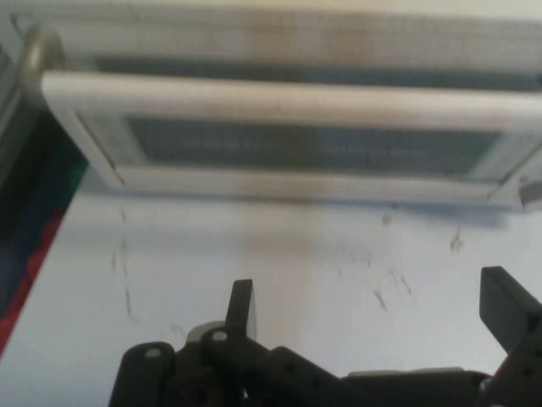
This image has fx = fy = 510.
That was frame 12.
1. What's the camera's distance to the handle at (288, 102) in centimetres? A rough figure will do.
30 centimeters
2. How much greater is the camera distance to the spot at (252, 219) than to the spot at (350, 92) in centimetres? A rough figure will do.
28 centimeters
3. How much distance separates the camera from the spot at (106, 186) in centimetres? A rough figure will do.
59 centimeters
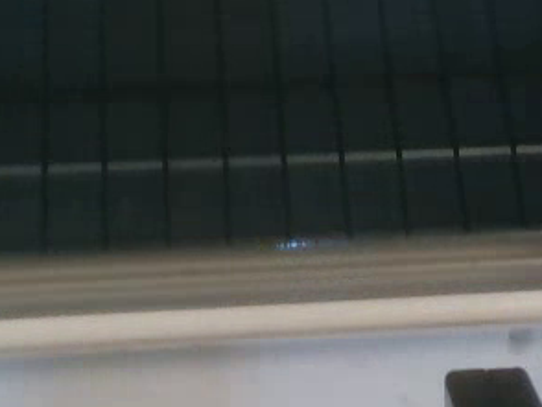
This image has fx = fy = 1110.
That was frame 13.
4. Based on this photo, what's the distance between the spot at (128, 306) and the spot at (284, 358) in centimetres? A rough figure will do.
8 centimeters
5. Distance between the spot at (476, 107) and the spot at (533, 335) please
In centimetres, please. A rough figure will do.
10 centimeters
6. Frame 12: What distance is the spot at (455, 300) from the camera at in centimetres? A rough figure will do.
55 centimeters
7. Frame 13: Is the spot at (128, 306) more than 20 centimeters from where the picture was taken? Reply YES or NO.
YES
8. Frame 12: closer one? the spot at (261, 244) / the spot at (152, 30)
the spot at (152, 30)
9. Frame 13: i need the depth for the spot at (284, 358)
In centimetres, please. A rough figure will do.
45 centimeters
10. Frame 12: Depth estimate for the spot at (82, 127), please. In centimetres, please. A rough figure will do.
43 centimeters
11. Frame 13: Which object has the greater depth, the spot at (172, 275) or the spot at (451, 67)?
the spot at (451, 67)
